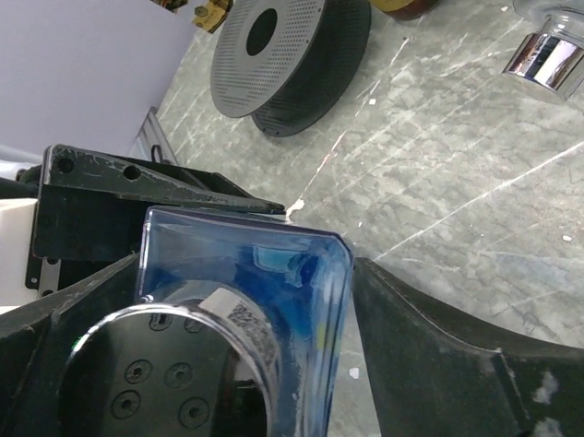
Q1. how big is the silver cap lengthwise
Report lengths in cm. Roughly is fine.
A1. 3

